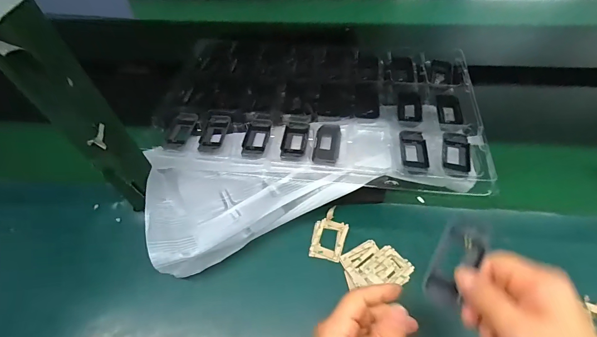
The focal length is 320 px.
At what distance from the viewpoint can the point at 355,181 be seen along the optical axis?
1.480ft

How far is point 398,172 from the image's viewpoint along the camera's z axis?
1.419ft

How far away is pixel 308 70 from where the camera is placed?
0.572 metres

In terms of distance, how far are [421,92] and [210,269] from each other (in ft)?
1.407

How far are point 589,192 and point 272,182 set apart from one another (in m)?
0.471

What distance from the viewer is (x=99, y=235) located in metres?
0.492

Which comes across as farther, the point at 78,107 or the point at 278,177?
the point at 278,177

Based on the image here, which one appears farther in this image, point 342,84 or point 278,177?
point 342,84

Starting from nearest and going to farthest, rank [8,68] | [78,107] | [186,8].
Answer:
[8,68], [78,107], [186,8]

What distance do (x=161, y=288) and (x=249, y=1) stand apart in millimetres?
812

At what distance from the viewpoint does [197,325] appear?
40.0cm

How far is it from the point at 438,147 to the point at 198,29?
1.798 feet

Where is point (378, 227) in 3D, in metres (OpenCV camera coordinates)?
(0.113, 0.083, 0.450)

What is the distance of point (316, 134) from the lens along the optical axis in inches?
19.22

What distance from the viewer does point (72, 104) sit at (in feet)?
1.047

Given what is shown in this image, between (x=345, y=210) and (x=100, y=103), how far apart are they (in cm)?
33.6

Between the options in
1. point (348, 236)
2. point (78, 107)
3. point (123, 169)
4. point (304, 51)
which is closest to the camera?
point (78, 107)

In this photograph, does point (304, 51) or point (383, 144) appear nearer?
point (383, 144)

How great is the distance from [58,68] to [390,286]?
0.370 m

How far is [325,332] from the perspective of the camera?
0.266 metres

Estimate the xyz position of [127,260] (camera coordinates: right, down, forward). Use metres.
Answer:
(-0.244, 0.132, 0.457)

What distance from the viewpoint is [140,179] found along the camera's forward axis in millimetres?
426

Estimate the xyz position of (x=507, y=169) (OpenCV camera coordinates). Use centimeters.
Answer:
(35.0, 0.1, 53.4)
